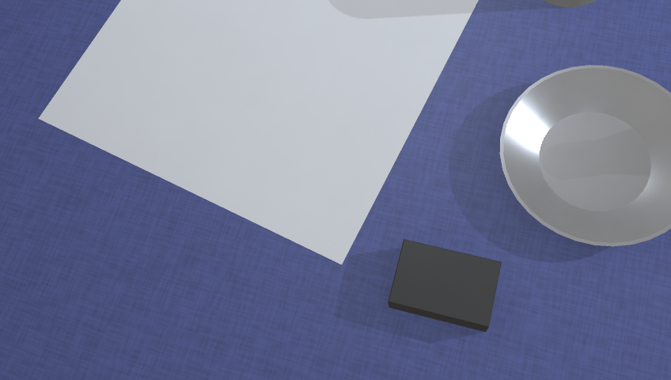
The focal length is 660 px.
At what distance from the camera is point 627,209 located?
0.558m

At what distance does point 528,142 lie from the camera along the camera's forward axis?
585 millimetres

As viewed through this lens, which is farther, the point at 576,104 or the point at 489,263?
the point at 576,104

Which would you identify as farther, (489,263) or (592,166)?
(592,166)

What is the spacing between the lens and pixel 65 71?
678 mm

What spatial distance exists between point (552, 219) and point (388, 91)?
0.193m

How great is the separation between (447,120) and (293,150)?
0.145 metres

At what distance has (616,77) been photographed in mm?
585

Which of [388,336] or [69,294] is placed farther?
[69,294]

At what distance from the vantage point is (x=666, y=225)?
20.95 inches

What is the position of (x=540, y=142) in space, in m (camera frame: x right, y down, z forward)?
(0.183, -0.042, 0.589)

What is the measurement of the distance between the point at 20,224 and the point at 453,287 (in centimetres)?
40.6

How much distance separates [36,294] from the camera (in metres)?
0.597

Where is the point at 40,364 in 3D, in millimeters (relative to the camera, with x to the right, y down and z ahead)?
(-256, 152, 574)

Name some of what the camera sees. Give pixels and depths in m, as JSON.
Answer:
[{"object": "plate", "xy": [592, 154], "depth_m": 0.580}, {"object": "box", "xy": [445, 285], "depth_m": 0.533}]

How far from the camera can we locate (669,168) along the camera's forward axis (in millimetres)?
562

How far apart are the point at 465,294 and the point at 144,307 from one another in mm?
278

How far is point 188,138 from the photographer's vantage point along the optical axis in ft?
2.081
